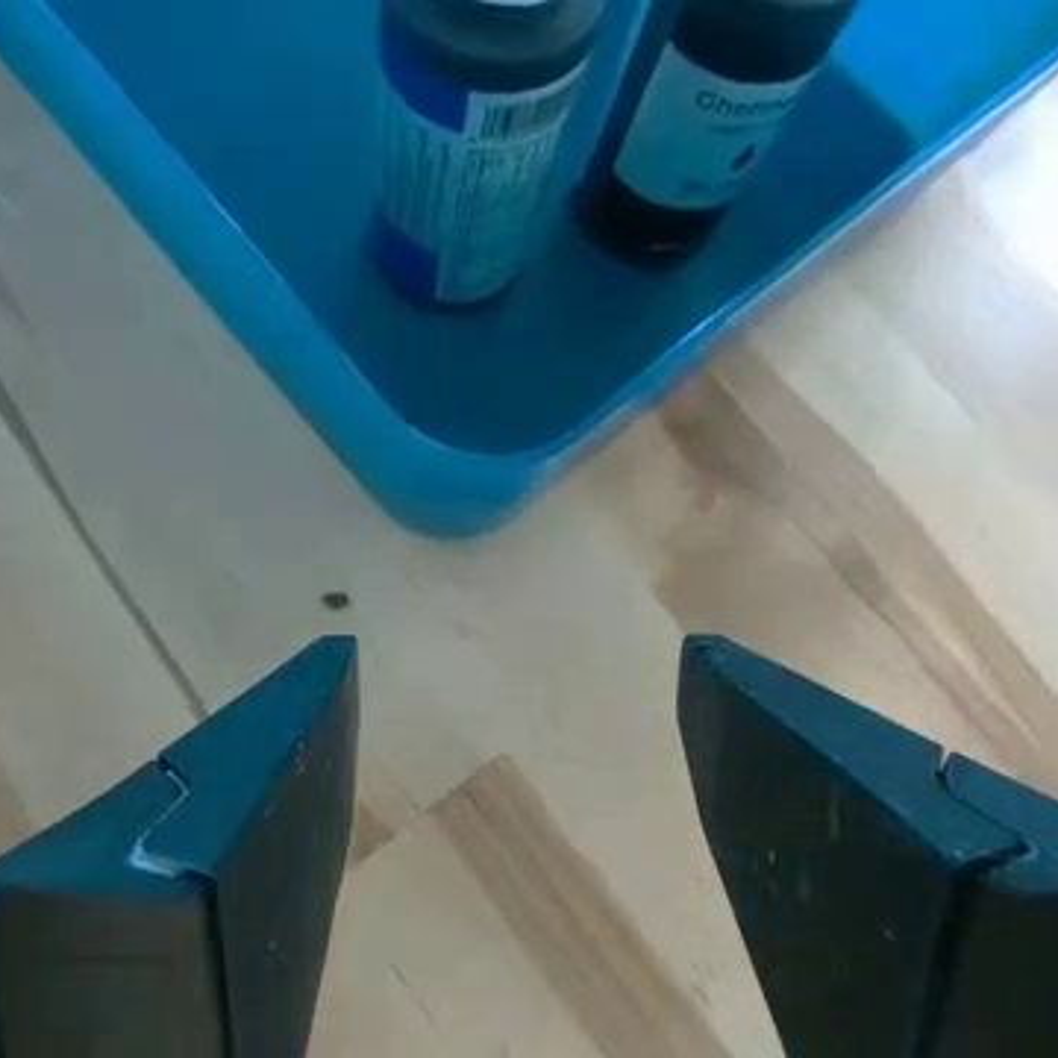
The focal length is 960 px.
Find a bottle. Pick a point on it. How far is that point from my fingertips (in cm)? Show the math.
Where the fingertips would meet: at (544, 692), depth ≈ 10.9 cm
Bottle: at (709, 86), depth ≈ 16.7 cm
Forward = object depth - fingertip depth = 16.7 - 10.9 = 5.8 cm
Right of the fingertips ≈ 3.5 cm
Down from the fingertips ≈ -9.6 cm
Total distance = √(forward² + right² + down²) = √(5.8² + 3.5² + (-9.6)²) = 11.7 cm
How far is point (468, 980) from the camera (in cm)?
17.1
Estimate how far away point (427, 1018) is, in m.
0.168
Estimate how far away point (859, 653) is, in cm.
19.8
